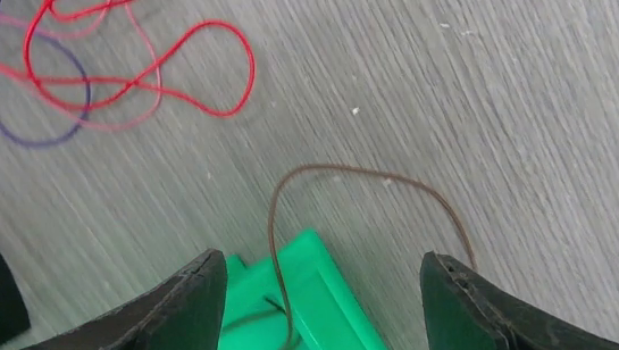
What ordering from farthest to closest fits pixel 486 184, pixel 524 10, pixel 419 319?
pixel 419 319 > pixel 486 184 > pixel 524 10

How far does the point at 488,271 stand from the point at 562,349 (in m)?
0.160

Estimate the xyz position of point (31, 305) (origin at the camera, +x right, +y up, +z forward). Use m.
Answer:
(-0.164, -0.077, 0.296)

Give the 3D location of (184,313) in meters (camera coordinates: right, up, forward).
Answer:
(-0.026, -0.029, 0.102)

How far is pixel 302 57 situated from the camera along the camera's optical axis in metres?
0.212

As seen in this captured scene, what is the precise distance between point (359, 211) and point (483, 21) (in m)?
0.097

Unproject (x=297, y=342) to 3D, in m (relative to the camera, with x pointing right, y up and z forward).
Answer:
(-0.006, -0.088, 0.254)

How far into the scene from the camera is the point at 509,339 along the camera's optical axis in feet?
0.254

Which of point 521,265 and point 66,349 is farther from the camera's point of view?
point 521,265

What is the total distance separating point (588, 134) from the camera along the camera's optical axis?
192 millimetres

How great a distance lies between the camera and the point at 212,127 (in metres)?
0.232

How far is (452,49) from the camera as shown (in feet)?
0.643

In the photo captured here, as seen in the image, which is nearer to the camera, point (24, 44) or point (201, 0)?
point (201, 0)

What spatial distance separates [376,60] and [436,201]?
0.067 metres

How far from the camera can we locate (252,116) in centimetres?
22.6

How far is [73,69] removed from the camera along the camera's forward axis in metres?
0.241

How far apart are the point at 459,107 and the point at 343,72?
0.166 feet

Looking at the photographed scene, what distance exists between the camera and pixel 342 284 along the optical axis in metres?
0.208

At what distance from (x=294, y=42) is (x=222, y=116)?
4.8 centimetres

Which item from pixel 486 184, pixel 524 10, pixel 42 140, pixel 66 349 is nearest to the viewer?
pixel 66 349

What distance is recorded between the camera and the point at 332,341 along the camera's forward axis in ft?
0.665

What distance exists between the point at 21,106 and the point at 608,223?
282mm

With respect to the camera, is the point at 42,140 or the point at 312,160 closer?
the point at 312,160
